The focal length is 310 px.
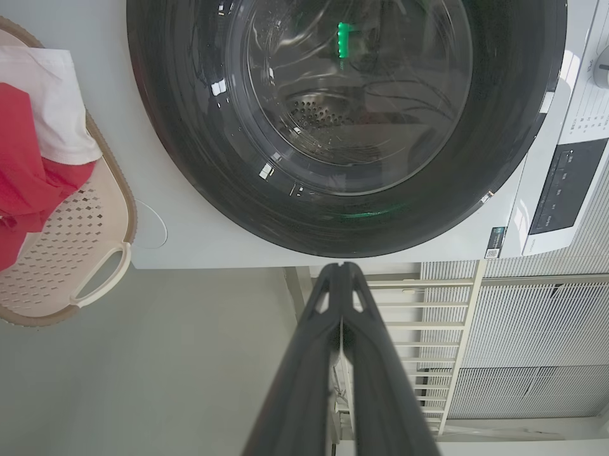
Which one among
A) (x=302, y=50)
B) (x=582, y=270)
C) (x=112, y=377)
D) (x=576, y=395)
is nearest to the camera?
(x=302, y=50)

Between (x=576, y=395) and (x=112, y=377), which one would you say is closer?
(x=112, y=377)

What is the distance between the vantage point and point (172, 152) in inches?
17.16

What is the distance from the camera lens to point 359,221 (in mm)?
486

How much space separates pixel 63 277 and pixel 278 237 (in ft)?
0.963

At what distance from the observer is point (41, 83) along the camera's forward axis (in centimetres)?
39.2

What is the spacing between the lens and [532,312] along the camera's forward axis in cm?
158.4

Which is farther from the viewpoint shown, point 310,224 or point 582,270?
point 582,270

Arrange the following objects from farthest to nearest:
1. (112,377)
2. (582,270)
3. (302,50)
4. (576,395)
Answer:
(576,395), (582,270), (112,377), (302,50)

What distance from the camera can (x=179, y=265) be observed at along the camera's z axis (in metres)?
0.577

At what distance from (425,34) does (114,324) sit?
77.3 centimetres

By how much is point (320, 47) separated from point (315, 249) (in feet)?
0.950

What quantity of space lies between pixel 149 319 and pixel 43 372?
267 millimetres

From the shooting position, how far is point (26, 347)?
497mm

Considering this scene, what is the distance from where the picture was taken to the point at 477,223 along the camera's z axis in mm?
474

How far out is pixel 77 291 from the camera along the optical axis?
43.5 centimetres

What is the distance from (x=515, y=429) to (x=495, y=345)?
0.916 meters

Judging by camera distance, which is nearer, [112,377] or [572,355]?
[112,377]

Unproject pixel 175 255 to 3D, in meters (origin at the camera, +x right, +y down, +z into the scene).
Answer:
(-0.224, 0.050, 0.569)

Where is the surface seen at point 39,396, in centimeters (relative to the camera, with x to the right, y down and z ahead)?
(-42.1, 26.7, 50.6)

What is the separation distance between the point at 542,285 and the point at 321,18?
174.0 cm

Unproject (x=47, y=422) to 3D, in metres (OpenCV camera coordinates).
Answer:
(-0.419, 0.317, 0.515)

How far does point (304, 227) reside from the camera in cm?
49.7
